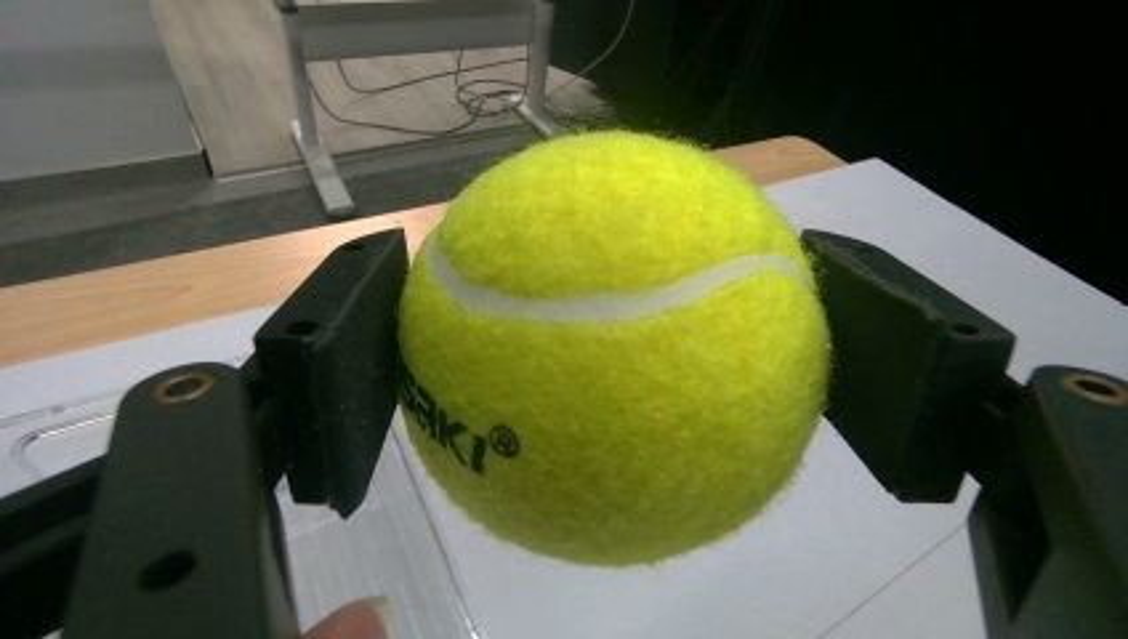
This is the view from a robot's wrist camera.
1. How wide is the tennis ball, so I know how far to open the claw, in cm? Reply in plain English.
Roughly 6.7 cm.
